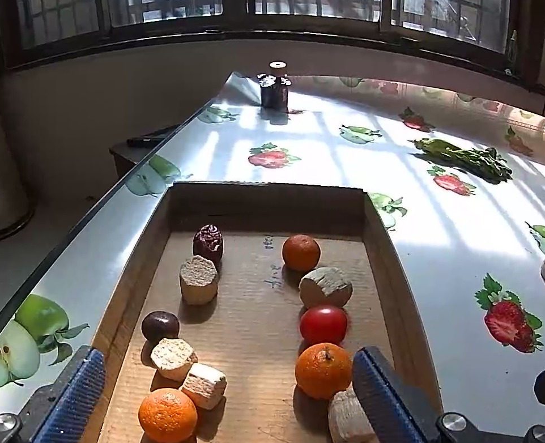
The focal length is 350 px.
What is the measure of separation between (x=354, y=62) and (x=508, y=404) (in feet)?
4.047

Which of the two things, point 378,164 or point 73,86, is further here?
point 73,86

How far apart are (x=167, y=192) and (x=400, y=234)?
0.236 meters

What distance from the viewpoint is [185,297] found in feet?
0.818

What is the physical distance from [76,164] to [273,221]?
1601mm

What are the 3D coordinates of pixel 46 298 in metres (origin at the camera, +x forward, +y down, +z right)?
(0.227, 0.058, -0.176)

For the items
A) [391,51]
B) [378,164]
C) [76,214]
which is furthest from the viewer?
[76,214]

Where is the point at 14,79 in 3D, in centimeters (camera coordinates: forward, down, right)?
(129.3, -76.7, -125.9)

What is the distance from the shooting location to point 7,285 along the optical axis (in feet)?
3.856

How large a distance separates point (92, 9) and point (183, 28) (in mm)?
516

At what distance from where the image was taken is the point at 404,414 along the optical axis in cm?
7.6

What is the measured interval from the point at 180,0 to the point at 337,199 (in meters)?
1.376

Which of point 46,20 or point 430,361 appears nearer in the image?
point 430,361

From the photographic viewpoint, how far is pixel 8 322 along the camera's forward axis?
0.642ft

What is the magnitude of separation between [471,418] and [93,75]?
64.39 inches

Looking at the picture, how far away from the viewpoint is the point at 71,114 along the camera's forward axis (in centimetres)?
139.9

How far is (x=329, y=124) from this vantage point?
0.601 meters

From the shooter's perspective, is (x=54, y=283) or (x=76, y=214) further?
(x=76, y=214)

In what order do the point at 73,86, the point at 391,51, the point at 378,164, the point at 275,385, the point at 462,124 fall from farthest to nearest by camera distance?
the point at 73,86 > the point at 391,51 > the point at 462,124 > the point at 378,164 > the point at 275,385

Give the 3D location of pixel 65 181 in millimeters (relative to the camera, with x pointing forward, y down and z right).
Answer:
(1624, -237, -1097)

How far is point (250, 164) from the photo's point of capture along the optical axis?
46.0 centimetres

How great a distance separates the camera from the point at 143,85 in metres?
1.310

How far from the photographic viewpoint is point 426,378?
0.177m
